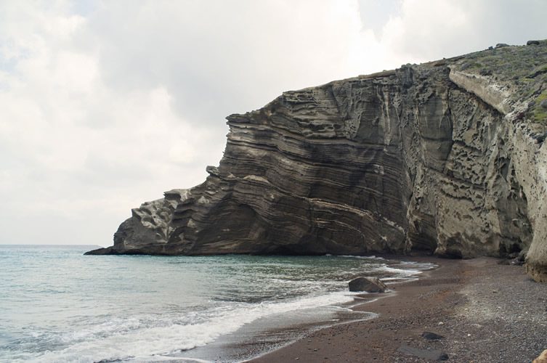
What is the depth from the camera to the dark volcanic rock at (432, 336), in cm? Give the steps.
Edge pixels: (421, 334), (443, 338)
True size across the line of sight ≈ 37.3 cm
Apparent size = √((443 - 421)² + (338 - 334)²) = 22 px
Focal length ≈ 430 px
Depth = focal length × true size / apparent size = 430 × 37.3 / 22 = 729.0 cm
